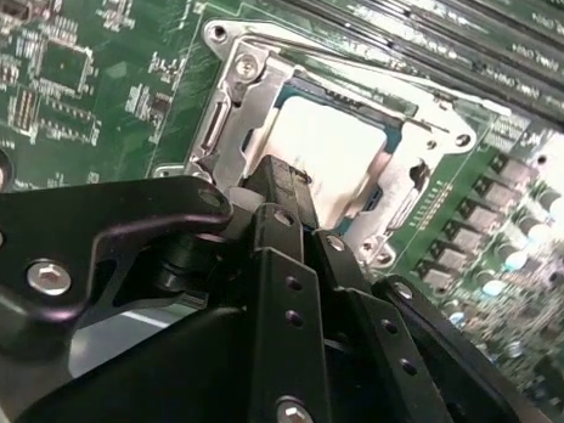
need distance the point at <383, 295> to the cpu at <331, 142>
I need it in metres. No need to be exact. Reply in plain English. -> approx 0.07 m
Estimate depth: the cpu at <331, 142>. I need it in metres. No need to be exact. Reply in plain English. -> 0.17 m or so.
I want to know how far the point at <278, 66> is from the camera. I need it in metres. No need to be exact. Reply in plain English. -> Close to 0.16 m.
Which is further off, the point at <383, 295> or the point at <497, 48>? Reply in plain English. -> The point at <497, 48> is further away.
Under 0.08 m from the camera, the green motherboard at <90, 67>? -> Nope
